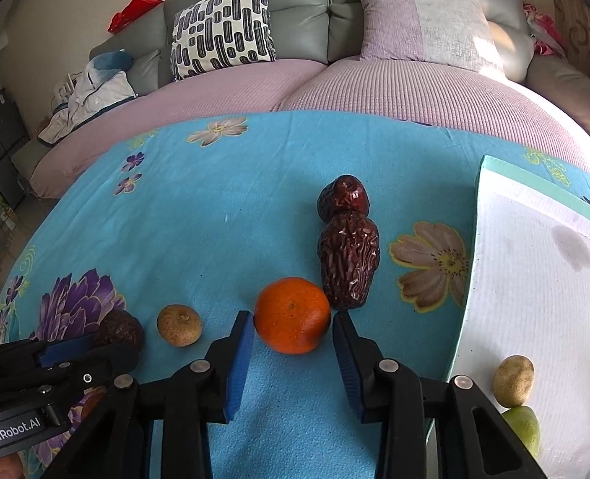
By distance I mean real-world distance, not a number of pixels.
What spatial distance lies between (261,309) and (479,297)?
0.124 meters

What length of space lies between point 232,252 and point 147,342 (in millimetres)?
86

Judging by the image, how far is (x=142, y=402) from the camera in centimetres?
5.7

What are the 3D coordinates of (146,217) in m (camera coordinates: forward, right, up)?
(0.221, -0.145, 0.023)

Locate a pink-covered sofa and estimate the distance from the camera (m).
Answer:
[334, 85], 0.404 m

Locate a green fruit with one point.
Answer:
[523,425]

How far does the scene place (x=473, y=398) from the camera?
53 millimetres

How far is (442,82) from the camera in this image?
13.98 inches

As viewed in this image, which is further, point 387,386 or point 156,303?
point 156,303

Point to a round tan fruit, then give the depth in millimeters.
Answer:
[179,324], 124 millimeters

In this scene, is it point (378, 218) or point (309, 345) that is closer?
point (309, 345)

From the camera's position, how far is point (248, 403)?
4.25 inches

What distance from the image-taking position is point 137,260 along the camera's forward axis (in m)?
0.186

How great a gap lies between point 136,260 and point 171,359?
100 mm

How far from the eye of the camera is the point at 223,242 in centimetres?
18.3

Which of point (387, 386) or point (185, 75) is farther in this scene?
point (185, 75)

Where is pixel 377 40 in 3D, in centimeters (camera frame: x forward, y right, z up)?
(48.5, 21.1, 51.3)

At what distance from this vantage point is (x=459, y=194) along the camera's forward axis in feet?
0.591

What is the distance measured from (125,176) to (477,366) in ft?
1.344

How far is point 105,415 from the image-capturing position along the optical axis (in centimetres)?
4.4
